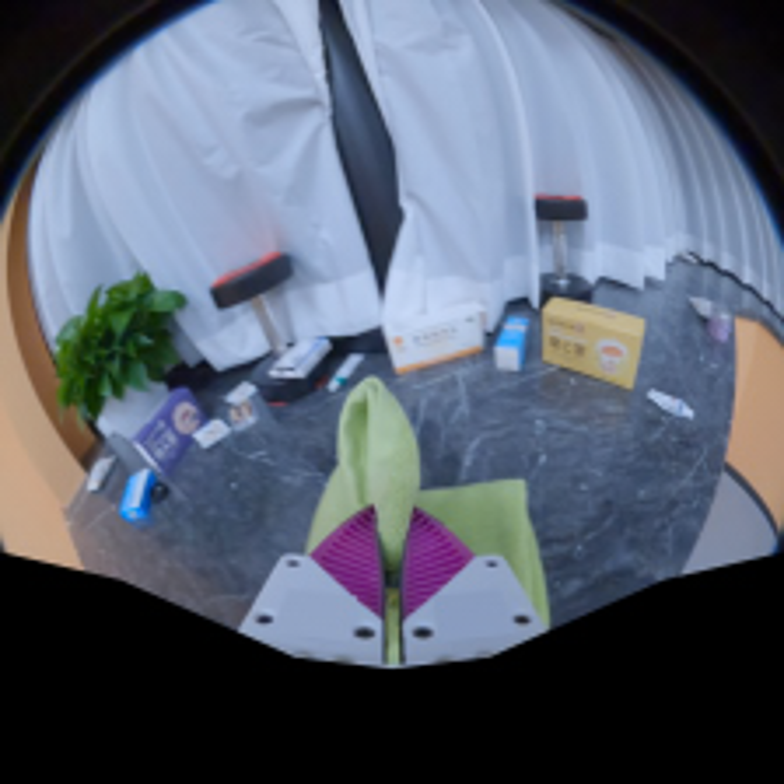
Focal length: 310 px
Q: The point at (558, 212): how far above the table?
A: 22.8 cm.
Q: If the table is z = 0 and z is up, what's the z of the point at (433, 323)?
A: 7.4 cm.
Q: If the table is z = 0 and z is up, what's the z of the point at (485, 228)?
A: 21.7 cm.
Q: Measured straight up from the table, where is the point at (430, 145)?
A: 38.1 cm.
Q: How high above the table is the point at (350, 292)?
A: 14.7 cm.
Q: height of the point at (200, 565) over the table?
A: 0.0 cm.
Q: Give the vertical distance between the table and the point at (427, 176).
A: 32.5 cm.
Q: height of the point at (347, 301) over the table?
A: 13.1 cm.
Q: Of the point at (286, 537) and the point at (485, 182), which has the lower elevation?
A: The point at (286, 537).
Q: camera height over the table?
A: 30.2 cm.
